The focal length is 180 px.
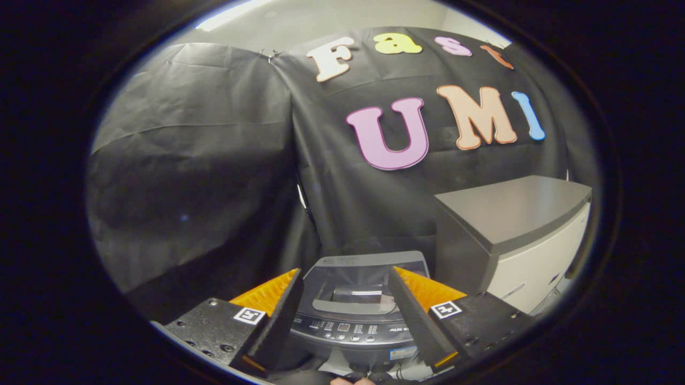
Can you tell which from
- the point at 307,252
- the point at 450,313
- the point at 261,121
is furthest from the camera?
the point at 307,252

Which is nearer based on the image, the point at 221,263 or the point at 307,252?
the point at 221,263

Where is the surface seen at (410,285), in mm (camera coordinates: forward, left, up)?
(106, -46, -71)

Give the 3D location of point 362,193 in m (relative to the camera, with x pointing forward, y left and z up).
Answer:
(0.428, -0.038, 0.016)

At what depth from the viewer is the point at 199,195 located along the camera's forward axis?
0.891ft

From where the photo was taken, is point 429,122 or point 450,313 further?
point 429,122

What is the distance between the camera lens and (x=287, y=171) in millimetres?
447

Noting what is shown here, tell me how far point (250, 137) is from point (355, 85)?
0.292 metres

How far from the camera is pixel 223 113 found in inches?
11.82

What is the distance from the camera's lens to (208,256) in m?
0.280

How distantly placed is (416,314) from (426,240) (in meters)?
0.380

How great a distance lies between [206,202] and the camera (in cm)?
29.1

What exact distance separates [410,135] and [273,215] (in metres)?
0.402

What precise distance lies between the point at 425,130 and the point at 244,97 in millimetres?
471

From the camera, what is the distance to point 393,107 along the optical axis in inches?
12.89

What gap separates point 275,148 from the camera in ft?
1.328

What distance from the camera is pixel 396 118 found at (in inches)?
13.37

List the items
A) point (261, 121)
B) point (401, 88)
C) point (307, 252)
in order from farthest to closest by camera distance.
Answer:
point (307, 252), point (261, 121), point (401, 88)

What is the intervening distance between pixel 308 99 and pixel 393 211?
38.8 centimetres

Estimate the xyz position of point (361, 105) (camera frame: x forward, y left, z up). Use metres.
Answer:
(0.345, -0.034, 0.247)

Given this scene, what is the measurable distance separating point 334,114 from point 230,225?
39.4 cm

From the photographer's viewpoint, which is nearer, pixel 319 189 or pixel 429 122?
pixel 429 122

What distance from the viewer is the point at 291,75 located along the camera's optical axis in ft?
1.094
